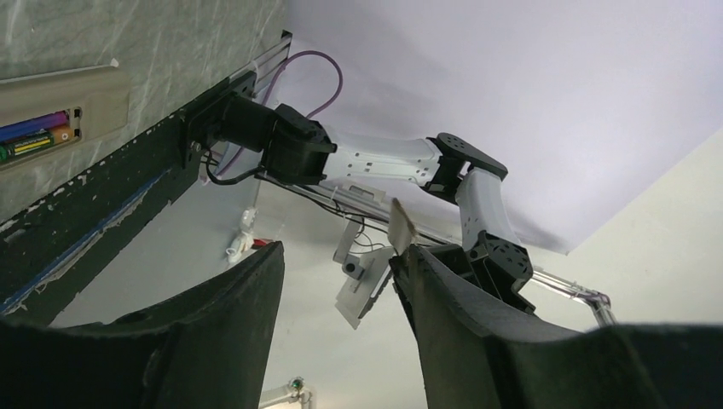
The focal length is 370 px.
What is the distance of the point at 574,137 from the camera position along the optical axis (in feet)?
2.529

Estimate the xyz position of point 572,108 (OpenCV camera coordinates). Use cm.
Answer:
(42.5, -19.7, 73.2)

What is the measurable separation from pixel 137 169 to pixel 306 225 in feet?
2.662

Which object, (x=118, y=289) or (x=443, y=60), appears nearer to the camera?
(x=118, y=289)

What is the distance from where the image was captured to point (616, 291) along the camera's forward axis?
1.060m

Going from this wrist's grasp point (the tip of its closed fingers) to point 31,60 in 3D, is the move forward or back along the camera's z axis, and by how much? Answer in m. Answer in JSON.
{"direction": "forward", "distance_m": 0.052}

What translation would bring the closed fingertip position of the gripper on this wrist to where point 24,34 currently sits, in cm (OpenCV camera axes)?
(-17.1, -10.8, 4.3)

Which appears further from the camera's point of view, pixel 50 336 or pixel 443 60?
pixel 443 60

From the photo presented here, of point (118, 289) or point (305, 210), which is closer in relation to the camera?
point (118, 289)

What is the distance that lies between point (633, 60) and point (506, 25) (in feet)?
0.818

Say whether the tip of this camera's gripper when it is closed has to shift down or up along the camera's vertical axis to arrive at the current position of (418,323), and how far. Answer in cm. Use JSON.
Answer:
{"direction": "down", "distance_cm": 2.1}

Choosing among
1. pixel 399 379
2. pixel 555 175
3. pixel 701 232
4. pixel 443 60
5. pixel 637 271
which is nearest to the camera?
pixel 443 60

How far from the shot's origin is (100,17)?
0.772 ft

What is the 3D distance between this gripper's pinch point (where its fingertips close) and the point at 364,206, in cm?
72.9

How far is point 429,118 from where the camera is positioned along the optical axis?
2.513 feet

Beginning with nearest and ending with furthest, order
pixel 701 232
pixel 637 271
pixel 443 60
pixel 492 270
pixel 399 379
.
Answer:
pixel 492 270, pixel 443 60, pixel 701 232, pixel 637 271, pixel 399 379

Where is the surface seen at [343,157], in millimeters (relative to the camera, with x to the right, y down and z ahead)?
(-23, -67, 497)

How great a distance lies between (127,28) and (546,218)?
922 mm

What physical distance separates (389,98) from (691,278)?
0.987 metres

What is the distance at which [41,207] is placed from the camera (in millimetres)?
246

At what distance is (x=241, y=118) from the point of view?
18.45 inches

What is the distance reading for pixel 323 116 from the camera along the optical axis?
2.596 ft

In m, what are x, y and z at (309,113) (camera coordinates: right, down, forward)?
(-0.109, -0.200, 0.790)

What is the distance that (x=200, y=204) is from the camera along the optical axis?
0.557 meters

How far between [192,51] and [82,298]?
0.837ft

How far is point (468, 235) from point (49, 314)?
428 mm

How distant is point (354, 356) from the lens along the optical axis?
1494 millimetres
